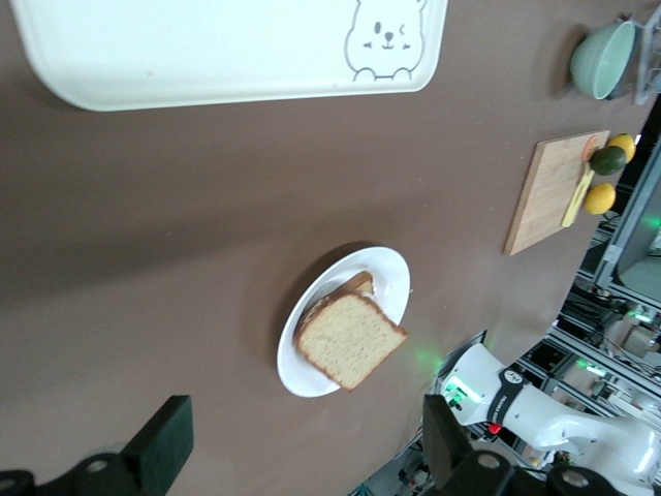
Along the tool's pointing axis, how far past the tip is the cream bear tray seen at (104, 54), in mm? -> 113 millimetres
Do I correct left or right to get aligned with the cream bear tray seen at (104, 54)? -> Left
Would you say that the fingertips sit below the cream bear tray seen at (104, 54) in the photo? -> Yes
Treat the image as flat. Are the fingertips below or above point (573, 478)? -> Above
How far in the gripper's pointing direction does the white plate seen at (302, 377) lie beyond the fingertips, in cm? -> 35.7 centimetres
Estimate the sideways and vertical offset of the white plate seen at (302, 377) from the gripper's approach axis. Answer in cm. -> Left: 3.2 centimetres / down: 13.6 centimetres
